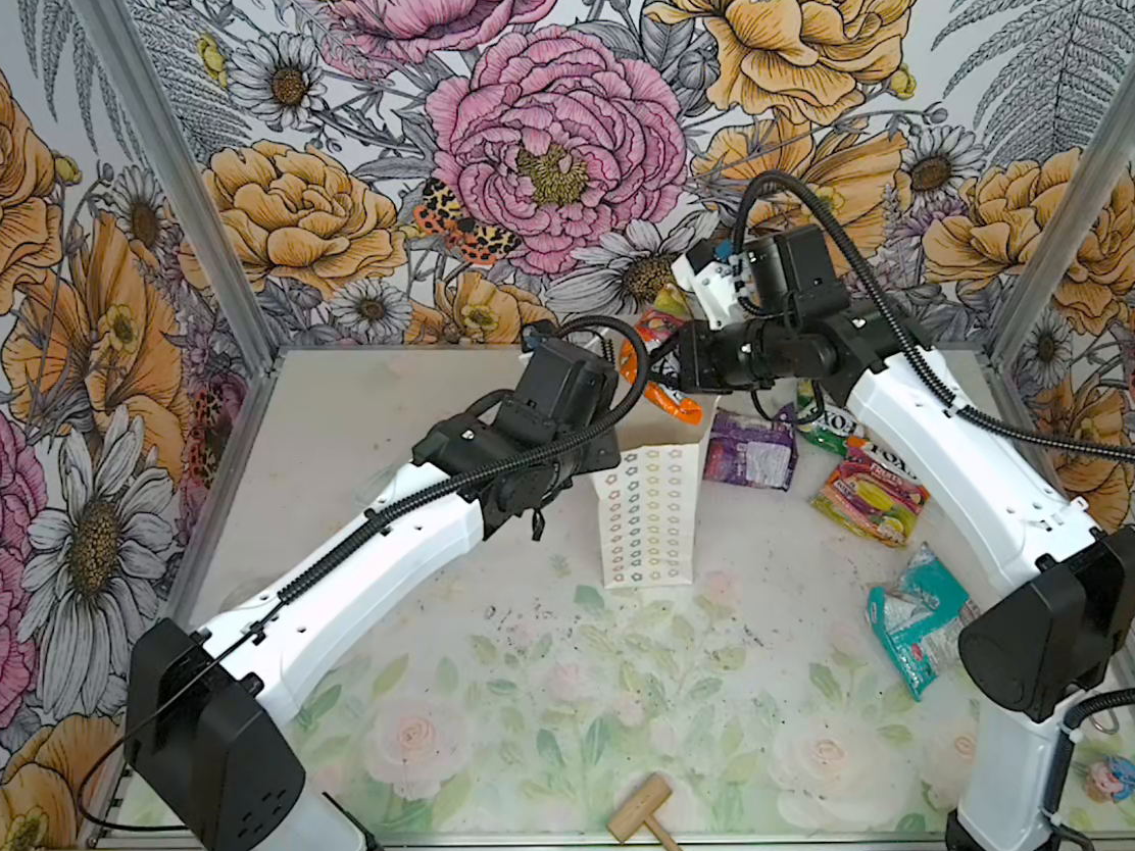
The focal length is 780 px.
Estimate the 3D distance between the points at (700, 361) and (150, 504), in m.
0.73
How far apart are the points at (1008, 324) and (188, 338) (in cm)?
122.1
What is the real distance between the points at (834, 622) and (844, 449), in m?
0.26
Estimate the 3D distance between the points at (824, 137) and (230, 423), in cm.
95.6
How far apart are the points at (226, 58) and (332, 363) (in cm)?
46.3
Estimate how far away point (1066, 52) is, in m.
0.93
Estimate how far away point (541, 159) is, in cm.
102.6
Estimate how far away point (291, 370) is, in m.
1.22
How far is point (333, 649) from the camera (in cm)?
47.1
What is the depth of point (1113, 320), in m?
1.02
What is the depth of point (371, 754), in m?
0.84
